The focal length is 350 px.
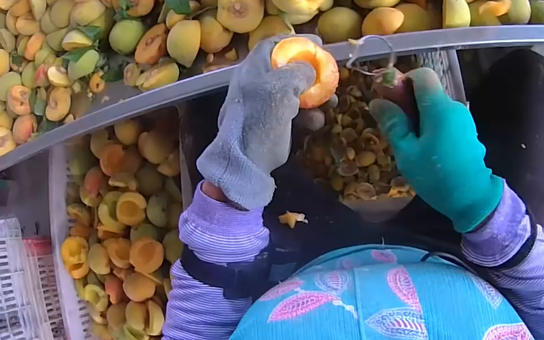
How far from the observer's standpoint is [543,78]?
1.075 ft

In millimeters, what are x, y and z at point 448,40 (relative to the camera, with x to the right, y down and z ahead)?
(191, -149, 338)

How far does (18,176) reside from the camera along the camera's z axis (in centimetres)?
108.3

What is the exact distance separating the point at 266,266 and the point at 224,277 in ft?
0.164

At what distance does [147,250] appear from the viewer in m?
0.551

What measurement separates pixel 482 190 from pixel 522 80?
0.719ft

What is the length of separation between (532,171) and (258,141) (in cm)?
32.1

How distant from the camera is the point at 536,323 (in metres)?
0.218

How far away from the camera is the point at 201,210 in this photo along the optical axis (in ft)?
0.945

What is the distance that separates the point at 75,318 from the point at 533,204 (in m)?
0.842

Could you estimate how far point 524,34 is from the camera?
32.0 cm

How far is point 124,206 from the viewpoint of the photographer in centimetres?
57.5

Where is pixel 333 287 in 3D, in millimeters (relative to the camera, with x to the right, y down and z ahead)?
(46, 89, 255)

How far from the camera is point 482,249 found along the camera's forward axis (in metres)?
0.237

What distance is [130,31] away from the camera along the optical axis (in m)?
0.471

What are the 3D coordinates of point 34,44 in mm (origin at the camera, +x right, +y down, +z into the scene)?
(-430, -234, 502)
